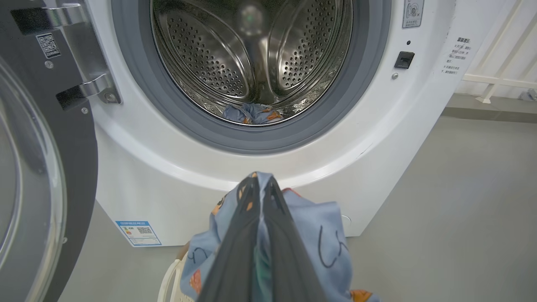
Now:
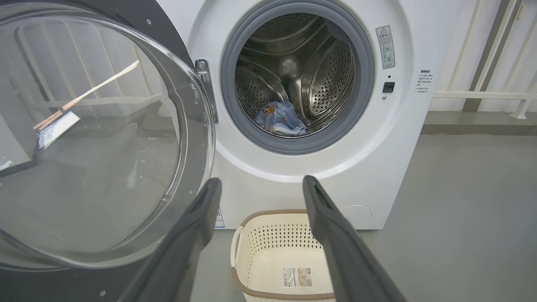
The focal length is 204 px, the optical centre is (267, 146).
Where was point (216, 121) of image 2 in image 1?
[117, 102]
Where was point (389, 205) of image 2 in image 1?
[369, 211]
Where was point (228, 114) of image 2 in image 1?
[140, 90]
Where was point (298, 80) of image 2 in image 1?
[263, 39]
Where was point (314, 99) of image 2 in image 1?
[285, 68]
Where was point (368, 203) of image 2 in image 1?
[346, 210]
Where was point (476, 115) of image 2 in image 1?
hidden
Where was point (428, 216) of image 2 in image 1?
[402, 212]
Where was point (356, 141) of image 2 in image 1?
[344, 138]
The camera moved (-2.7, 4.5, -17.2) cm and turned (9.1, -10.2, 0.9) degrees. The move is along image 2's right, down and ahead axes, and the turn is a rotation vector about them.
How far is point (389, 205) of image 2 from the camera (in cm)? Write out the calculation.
Match in image 1: (369, 211)
Lens distortion: small
Corrected for the turn = (369, 211) rotated by (-9.1, 10.2, -0.9) degrees = (431, 258)
Parallax in y = 258 - 205 = 53 px
Pixels from centre = 258 - 146 = 112 px
Depth = (focal length · move down - pixels from centre · move ahead) / parallax = (204 · 4.5 - 112 · (-17.2)) / 53 = (918 - (-1926.4)) / 53 = 2844.4 / 53 = 53.7 cm
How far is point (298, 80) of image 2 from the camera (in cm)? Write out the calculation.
Match in image 1: (263, 39)
Lens distortion: small
Corrected for the turn = (263, 39) rotated by (-9.1, 10.2, -0.9) degrees = (297, 76)
Parallax in y = 76 - 80 = -4 px, too small to triangulate
Estimated depth ≈ 73.4 cm
